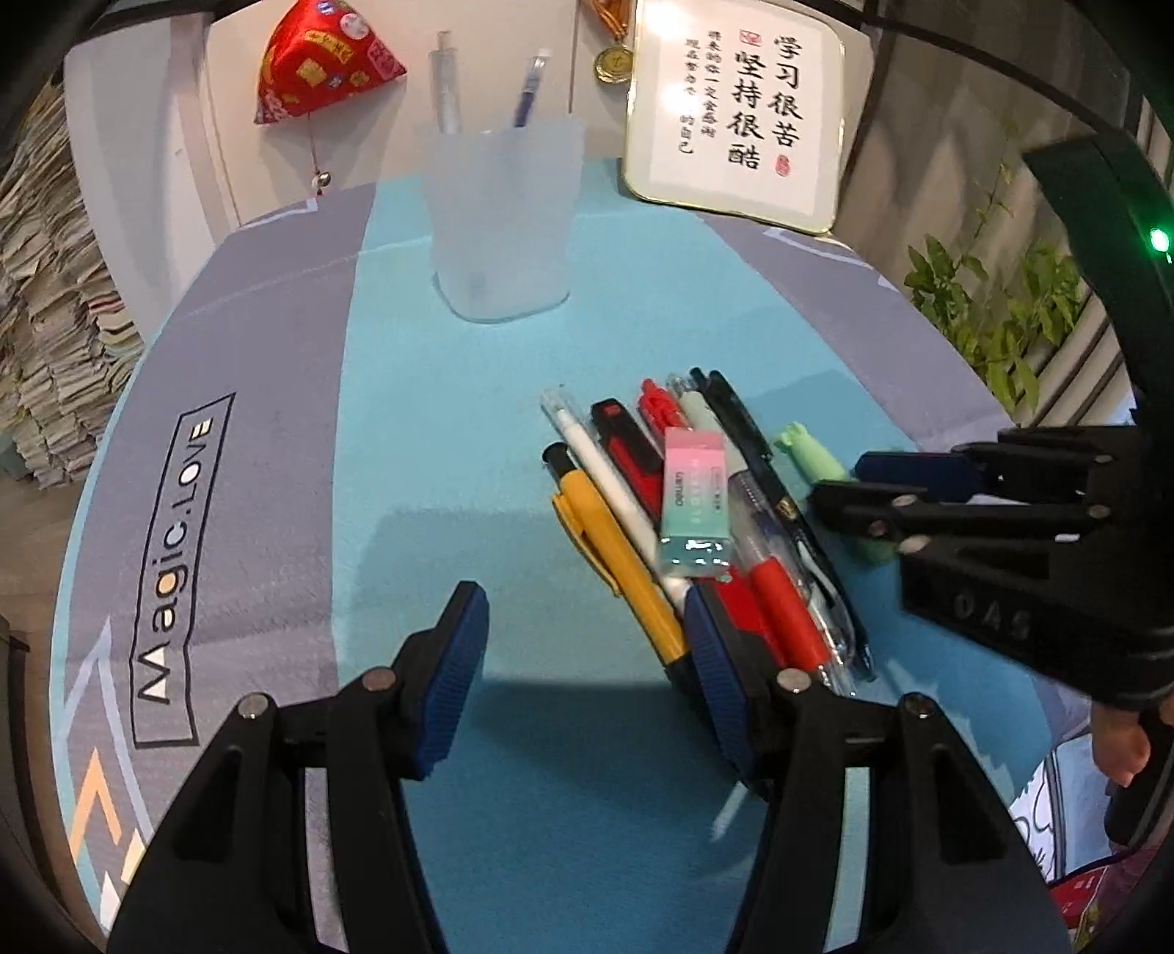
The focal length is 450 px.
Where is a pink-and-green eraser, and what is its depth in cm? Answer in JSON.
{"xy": [694, 500], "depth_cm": 13.1}
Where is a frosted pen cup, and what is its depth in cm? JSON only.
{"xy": [503, 227], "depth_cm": 16.7}
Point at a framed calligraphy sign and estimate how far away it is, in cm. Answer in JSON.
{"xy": [737, 110], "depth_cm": 26.7}
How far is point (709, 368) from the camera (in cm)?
19.7
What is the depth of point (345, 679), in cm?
10.8
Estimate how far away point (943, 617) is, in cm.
7.0
